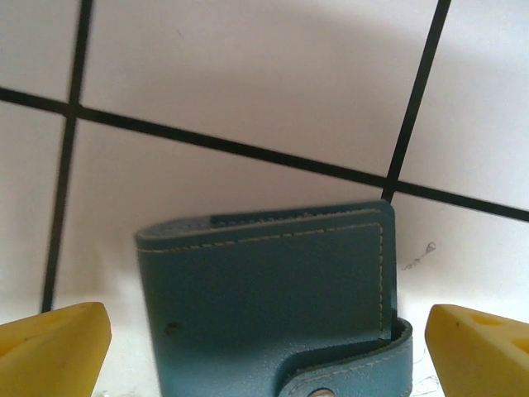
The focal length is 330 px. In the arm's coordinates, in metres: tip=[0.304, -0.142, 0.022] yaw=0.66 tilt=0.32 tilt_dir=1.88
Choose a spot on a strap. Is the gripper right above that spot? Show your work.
Strap: at (355, 364)
Going straight down, the gripper lands at: (267, 319)
Offset right in the picture ≈ 0.024 m
Offset up in the picture ≈ -0.013 m
Picture right, in the arm's axes = (cos(yaw), sin(yaw)) = (cos(0.66), sin(0.66)) = (0.790, 0.613)
Picture up, in the arm's axes = (-sin(yaw), cos(yaw)) = (-0.613, 0.790)
Move = offset right × picture right + offset up × picture up = 0.024 × (0.790, 0.613) + (-0.013) × (-0.613, 0.790) = (0.027, 0.004) m
Target = tip + move = (0.304, -0.142) + (0.027, 0.004) = (0.331, -0.138) m
Distance to move = √(0.027² + 0.004²) = 0.027 m
Lined up (within 0.02 m)? 0.027 ≥ 0.02, so no
